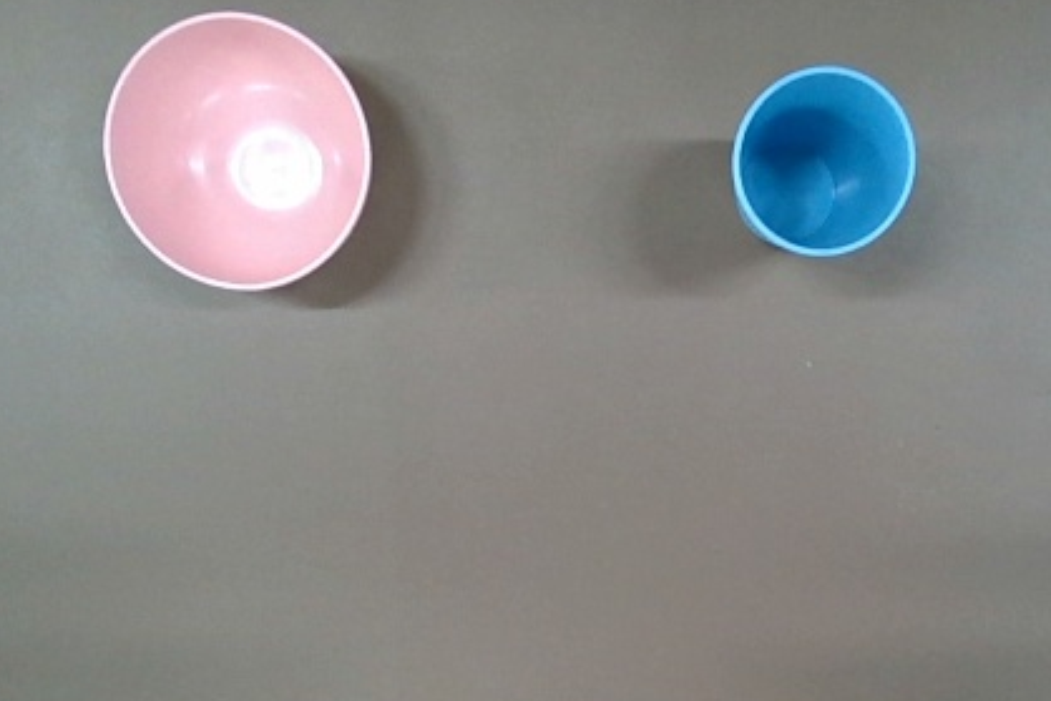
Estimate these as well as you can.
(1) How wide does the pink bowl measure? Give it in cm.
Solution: 13.6
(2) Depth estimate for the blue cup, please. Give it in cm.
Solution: 52.2
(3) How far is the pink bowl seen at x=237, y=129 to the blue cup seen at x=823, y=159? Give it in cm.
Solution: 31.8
